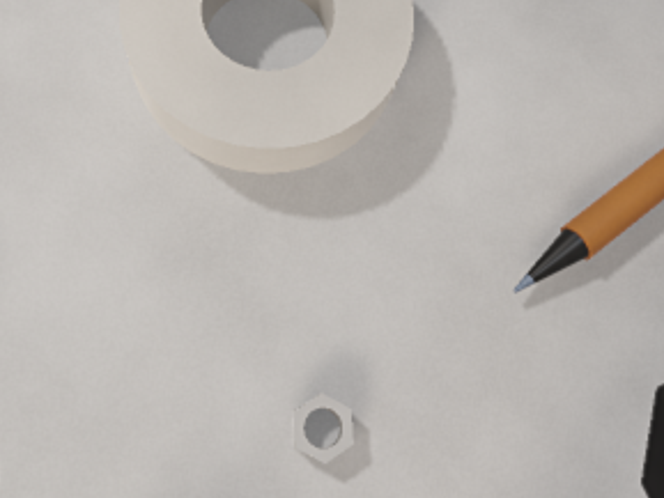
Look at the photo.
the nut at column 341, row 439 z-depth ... 184 mm
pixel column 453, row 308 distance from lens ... 200 mm
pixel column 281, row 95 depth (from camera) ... 186 mm
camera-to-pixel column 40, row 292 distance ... 190 mm
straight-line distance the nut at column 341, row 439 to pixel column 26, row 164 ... 99 mm
